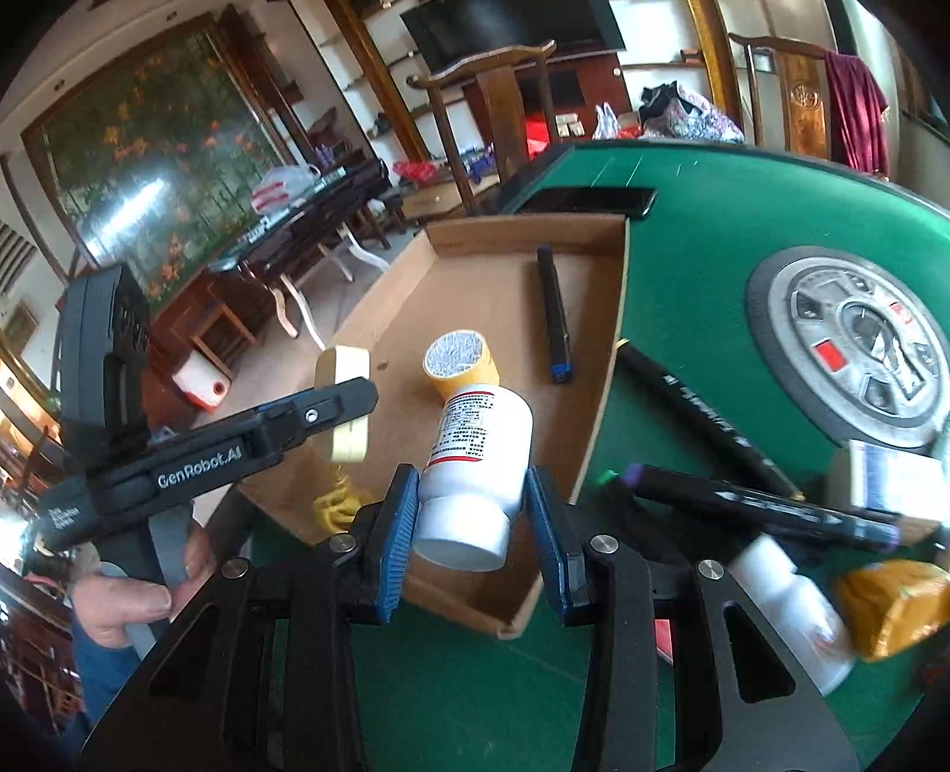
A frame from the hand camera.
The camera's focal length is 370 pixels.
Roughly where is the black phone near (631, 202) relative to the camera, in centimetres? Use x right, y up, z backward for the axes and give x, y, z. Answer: (16.8, 19.3, -31.9)
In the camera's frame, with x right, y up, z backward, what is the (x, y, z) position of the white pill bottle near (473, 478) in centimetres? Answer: (0.1, -2.5, -10.0)
